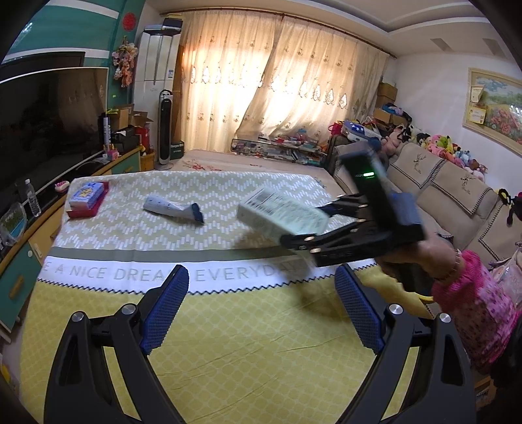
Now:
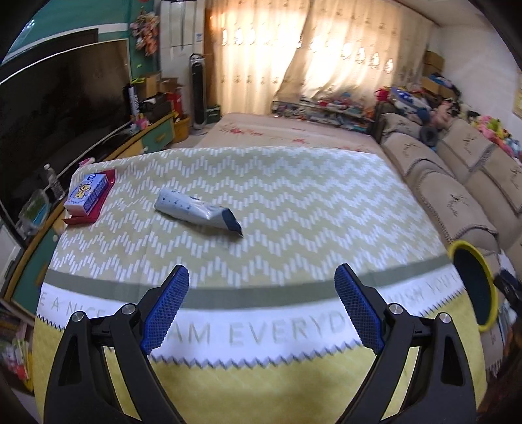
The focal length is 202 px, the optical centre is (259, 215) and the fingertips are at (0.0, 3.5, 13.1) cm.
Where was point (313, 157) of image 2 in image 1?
[255, 178]
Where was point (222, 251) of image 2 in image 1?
[191, 231]
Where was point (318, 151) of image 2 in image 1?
[260, 174]
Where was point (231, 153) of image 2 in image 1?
[196, 175]
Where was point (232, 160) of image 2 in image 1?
[197, 180]
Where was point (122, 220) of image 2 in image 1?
[118, 215]
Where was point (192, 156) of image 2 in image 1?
[169, 175]
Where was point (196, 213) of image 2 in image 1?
[174, 208]
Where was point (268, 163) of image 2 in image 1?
[222, 182]
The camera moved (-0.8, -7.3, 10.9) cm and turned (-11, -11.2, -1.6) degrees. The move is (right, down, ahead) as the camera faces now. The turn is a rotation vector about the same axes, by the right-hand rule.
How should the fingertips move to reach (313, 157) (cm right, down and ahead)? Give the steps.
Same point in image 1: (255, 178)
Lens distortion: too large to triangulate
Depth by eye ≈ 31.7 cm
Right of the camera ≈ 9.0 cm
Down from the camera ≈ -9.6 cm
Offset = (right, down, depth) − fingertips = (9.0, -9.6, 31.7) − (0.0, 3.5, 13.1) = (9.0, -13.1, 18.6) cm
Would the fingertips close on that exact spot? no
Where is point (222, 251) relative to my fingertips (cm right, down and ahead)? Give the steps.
Same point in image 1: (191, 231)
Lens distortion: small
Corrected for the turn = (191, 231) rotated by (11, 11.2, 1.6) degrees = (233, 191)
Parallax in y = 191 − 251 = -60 px
Pixels from centre = 191 − 215 = -24 px
Depth = (focal length × move down − pixels from centre × move ahead) / parallax = (202 × (-7.3) − (-24) × 10.9) / (-60) = (-1474.6 − (-261.6)) / (-60) = -1213 / (-60) = 20.2 cm
Right of the camera = (x − centre x) × depth / focal length = (222 − 259) × 20.2 / 202 = -3.7 cm
Down from the camera = (y − centre y) × depth / focal length = (251 − 215) × 20.2 / 202 = 3.6 cm
Offset = (right, down, depth) − fingertips = (-3.7, 3.6, 20.2) − (0.0, 3.5, 13.1) = (-3.7, 0.1, 7.1) cm
Would the fingertips close on that exact spot? no
